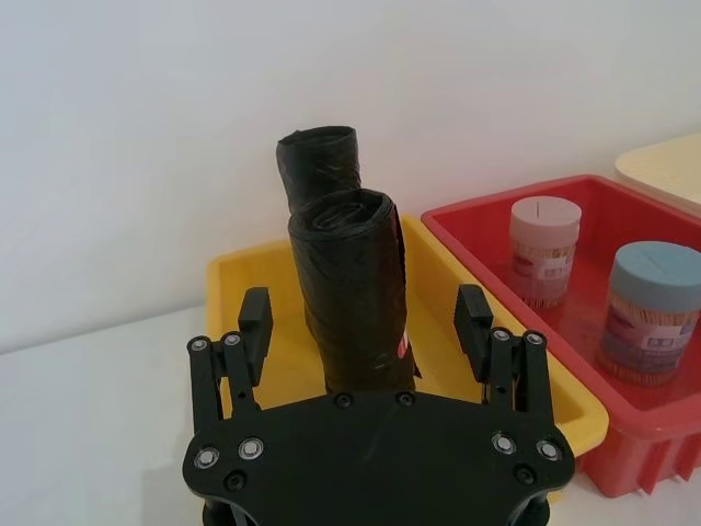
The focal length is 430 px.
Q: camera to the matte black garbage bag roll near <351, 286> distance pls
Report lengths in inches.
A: 6.9in
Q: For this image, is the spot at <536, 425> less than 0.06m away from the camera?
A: No
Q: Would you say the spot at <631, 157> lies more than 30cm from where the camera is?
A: Yes
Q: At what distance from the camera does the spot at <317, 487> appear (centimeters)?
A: 9.5cm
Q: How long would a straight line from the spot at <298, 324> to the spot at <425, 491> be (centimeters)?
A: 29.8cm
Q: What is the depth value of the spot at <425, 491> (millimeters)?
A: 93mm
